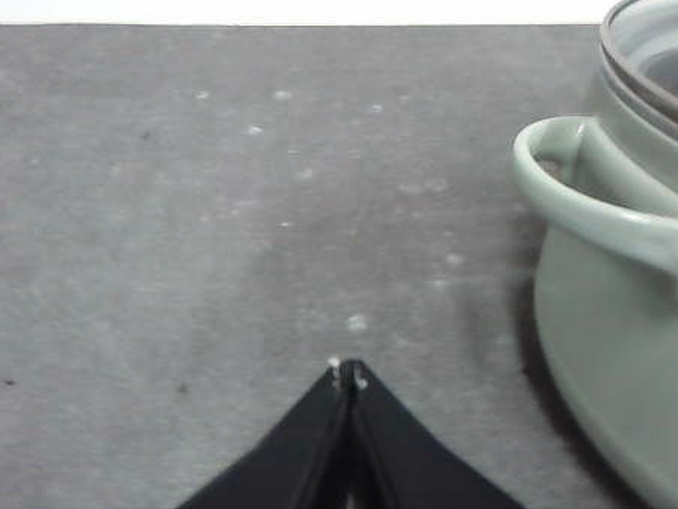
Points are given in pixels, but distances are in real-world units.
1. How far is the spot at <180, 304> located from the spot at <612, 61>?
roughly 8.7 in
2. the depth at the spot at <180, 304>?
roughly 13.3 in
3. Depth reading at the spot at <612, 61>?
roughly 8.7 in
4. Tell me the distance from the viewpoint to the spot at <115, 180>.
roughly 17.4 in
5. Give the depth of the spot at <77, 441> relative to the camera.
roughly 10.6 in
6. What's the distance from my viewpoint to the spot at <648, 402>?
roughly 8.2 in
